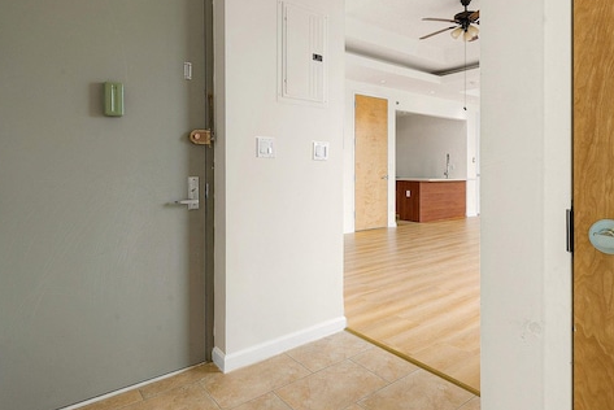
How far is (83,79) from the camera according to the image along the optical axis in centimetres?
169

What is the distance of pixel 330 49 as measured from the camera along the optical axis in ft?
7.99

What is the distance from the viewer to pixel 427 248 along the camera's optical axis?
543cm

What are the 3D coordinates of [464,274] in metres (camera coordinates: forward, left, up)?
(4.11, -1.69, -0.73)

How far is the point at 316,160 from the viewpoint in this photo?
7.97 feet

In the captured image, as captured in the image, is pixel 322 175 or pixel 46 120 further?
pixel 322 175

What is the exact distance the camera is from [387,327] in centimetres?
274

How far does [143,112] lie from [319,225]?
130 centimetres

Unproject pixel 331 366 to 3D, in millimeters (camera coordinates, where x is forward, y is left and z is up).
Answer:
(2214, -138, -925)

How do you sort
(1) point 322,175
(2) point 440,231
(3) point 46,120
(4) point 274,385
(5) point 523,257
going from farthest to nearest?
(2) point 440,231
(1) point 322,175
(4) point 274,385
(3) point 46,120
(5) point 523,257

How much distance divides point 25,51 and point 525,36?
1.91m

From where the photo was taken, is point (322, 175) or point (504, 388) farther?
point (322, 175)

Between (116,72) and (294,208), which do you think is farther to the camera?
(294,208)

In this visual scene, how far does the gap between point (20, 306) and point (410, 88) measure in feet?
23.5

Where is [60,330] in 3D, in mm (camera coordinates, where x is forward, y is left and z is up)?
(1737, 1164, -584)

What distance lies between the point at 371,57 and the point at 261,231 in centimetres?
508

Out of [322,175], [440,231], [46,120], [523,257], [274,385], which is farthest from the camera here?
[440,231]

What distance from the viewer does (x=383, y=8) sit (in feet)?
16.1

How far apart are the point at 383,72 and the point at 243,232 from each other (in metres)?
4.87

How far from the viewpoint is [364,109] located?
22.1ft

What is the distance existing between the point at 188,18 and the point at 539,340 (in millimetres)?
2106

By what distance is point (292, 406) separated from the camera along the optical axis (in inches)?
72.7

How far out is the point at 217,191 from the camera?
211 centimetres
